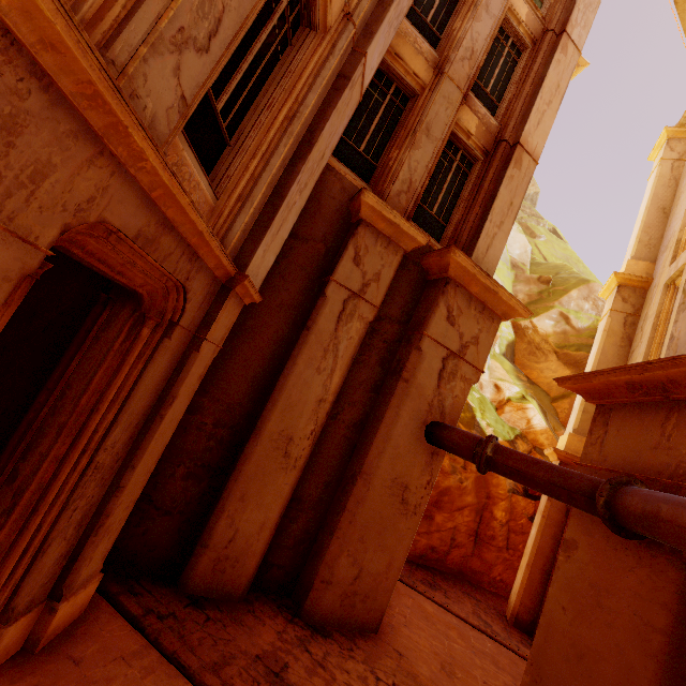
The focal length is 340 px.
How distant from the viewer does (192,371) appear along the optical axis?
436 centimetres

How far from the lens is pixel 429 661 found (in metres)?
6.65

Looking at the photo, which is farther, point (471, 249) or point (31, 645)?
point (471, 249)

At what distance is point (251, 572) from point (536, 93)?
41.7 ft

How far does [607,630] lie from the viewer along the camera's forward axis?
4281 mm

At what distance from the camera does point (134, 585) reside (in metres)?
5.12

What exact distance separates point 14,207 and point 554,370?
74.4 ft

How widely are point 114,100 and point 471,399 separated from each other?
1553 cm

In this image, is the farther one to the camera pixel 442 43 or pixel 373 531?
pixel 442 43

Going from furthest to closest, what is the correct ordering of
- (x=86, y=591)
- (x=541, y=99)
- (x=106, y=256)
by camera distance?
1. (x=541, y=99)
2. (x=86, y=591)
3. (x=106, y=256)

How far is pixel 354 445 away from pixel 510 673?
628 centimetres

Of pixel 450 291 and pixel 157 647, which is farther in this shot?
pixel 450 291

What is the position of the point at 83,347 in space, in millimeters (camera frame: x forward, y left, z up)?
(3475, 2633, -49)

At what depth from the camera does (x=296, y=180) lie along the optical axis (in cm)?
470

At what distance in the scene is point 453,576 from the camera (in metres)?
12.5

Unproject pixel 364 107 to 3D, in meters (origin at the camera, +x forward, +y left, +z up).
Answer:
(7.41, -0.47, 5.08)

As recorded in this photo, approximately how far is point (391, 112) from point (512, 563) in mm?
15578

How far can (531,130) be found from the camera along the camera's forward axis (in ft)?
28.7

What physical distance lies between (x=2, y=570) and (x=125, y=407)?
1.68 m

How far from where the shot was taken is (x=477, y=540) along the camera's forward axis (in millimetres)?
13094

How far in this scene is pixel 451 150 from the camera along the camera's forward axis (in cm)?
845

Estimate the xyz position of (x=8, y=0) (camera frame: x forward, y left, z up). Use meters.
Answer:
(1.35, 1.32, 1.35)

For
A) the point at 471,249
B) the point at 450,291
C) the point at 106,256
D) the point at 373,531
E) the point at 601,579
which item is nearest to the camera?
the point at 106,256
